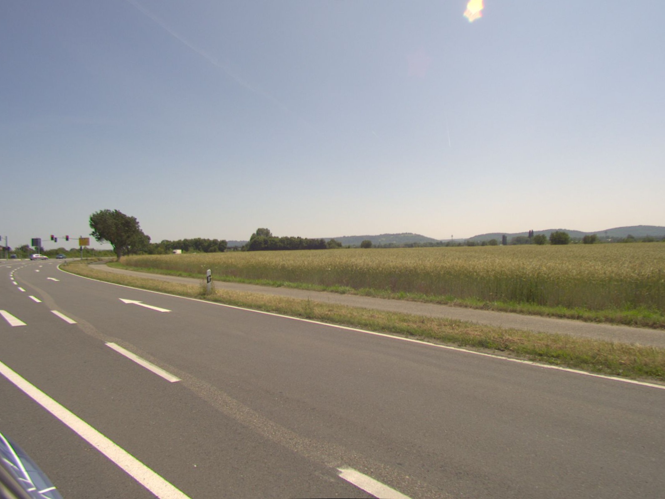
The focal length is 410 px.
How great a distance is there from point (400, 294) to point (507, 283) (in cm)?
392

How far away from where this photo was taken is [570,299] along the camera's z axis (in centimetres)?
1193

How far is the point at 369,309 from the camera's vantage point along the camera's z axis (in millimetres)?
11740

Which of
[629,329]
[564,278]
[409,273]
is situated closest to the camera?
[629,329]

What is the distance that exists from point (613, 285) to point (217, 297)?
12.7m

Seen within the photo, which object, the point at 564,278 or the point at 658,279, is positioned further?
the point at 564,278

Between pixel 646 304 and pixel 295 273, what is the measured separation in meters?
15.6

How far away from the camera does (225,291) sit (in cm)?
1850

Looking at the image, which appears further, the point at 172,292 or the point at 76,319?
the point at 172,292

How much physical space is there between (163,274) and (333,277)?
67.2ft

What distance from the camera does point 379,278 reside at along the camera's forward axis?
17.9 metres

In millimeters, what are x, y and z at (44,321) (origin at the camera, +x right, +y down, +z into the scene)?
(-6765, 1645, 9907)

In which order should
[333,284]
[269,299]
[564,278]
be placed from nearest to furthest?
[564,278], [269,299], [333,284]

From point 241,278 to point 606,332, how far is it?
21.8m

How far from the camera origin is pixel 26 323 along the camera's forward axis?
9.61m

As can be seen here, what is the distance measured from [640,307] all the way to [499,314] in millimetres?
3493

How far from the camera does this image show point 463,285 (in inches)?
590

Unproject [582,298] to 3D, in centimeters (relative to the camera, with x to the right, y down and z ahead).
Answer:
(728, 139, 1193)

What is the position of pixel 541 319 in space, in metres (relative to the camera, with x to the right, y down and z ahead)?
(5.17, 1.69, 10.16)

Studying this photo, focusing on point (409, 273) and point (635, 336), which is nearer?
point (635, 336)

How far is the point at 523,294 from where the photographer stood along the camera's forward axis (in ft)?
42.8

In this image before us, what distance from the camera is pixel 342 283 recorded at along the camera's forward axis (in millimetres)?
19488

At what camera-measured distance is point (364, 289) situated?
1848cm
